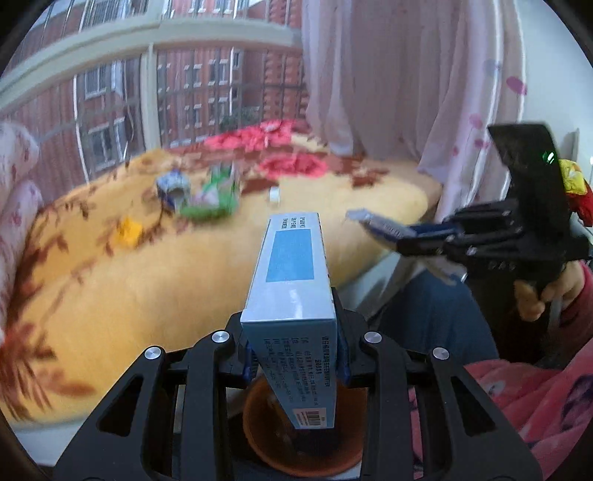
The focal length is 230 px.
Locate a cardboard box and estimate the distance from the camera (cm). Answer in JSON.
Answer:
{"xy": [293, 292], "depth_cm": 7.6}

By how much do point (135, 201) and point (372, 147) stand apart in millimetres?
773

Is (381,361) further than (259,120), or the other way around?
(259,120)

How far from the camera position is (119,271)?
229 mm

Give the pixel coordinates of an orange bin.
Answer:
(267, 444)

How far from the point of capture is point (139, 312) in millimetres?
187

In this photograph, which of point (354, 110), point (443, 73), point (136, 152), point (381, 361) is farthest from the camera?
point (354, 110)

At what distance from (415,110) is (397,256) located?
557 millimetres

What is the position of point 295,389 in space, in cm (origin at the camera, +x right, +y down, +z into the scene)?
(-0.1, 6.8, 8.8)

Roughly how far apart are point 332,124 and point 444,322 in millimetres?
684

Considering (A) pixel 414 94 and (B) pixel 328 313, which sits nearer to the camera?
(B) pixel 328 313

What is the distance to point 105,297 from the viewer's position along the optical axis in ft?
0.615

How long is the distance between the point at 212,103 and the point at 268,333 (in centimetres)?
93.4

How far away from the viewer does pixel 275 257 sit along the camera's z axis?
3.73 inches

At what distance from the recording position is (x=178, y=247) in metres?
0.278

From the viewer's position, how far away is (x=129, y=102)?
0.506m

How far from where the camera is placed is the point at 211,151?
664 millimetres

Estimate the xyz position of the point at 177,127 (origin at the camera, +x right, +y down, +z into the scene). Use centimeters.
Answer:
(-44.3, -41.7, 67.5)

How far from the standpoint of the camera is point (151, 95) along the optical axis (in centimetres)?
50.3
